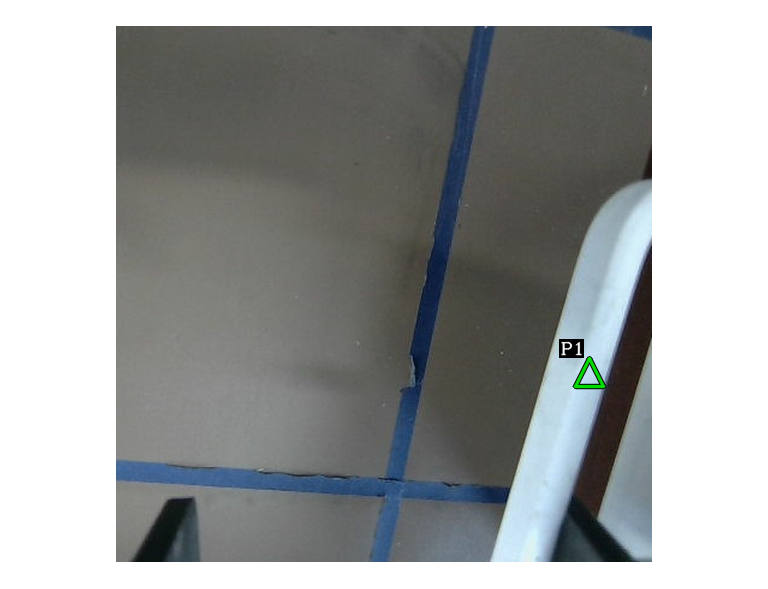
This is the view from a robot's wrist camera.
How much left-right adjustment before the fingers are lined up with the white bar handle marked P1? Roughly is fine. Approximately 54 millimetres right.
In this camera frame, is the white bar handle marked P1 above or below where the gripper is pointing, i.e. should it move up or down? Should be up.
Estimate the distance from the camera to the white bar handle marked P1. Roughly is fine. The white bar handle marked P1 sits about 136 millimetres away.
